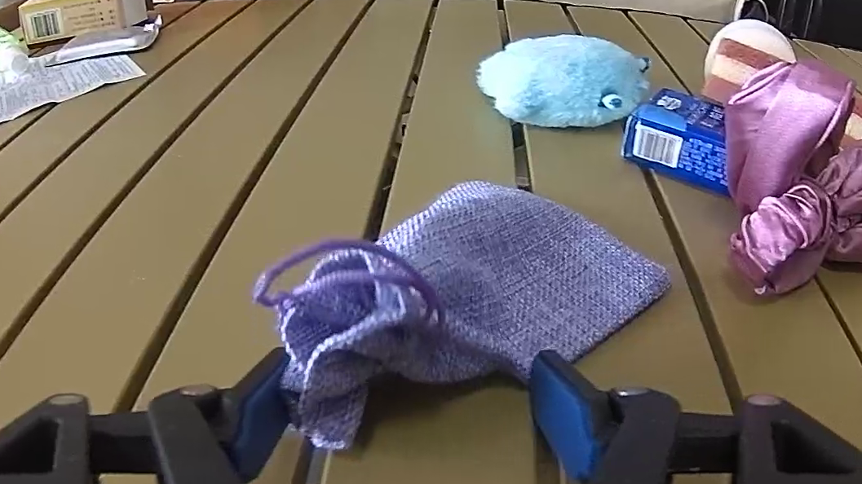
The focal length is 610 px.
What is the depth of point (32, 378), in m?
0.163
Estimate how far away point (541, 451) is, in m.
0.149
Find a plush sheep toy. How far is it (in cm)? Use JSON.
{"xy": [564, 80], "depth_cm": 28.9}
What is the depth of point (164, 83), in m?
0.374
